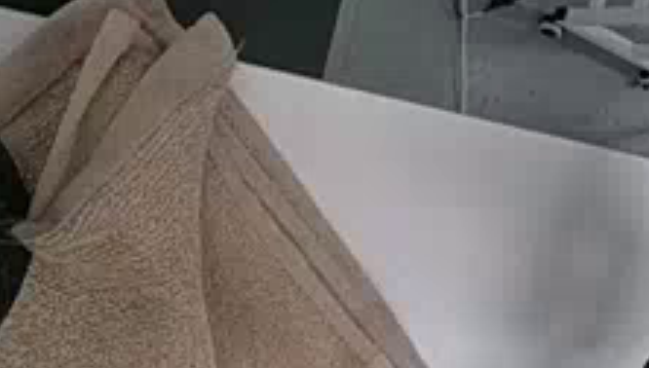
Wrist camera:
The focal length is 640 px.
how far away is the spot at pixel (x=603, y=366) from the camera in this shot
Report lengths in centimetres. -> about 47.0 centimetres
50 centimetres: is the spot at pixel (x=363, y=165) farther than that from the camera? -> no
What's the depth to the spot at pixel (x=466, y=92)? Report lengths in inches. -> about 57.8 inches
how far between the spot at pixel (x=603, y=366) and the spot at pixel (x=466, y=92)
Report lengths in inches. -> about 41.7 inches
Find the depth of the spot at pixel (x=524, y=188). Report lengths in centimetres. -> about 38.0 centimetres
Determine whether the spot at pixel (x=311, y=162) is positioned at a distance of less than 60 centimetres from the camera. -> yes
